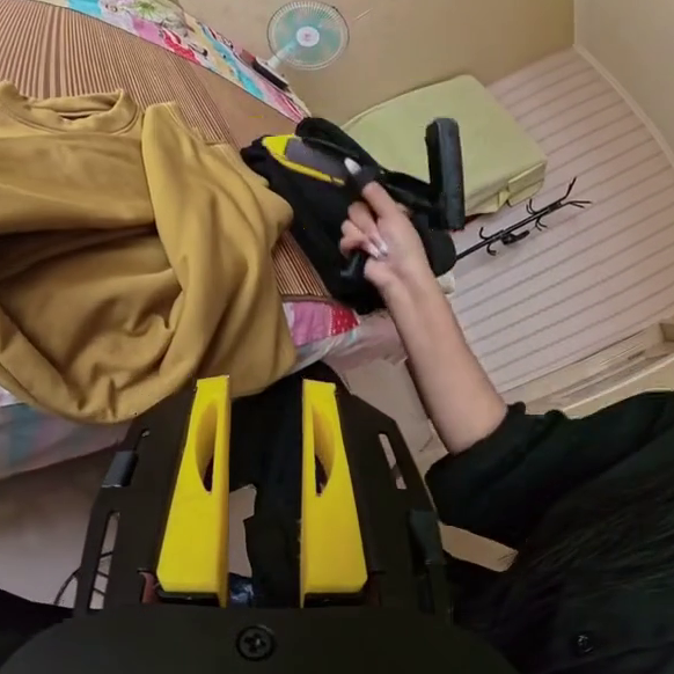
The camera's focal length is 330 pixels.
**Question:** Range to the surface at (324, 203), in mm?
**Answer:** Around 628 millimetres.

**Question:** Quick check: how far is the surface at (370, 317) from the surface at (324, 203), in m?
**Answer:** I get 0.309 metres.

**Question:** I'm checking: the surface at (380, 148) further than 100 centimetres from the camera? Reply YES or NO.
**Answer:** YES

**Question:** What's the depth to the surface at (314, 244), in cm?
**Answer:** It's about 62.8 centimetres away.

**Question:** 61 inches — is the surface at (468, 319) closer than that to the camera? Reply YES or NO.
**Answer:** NO

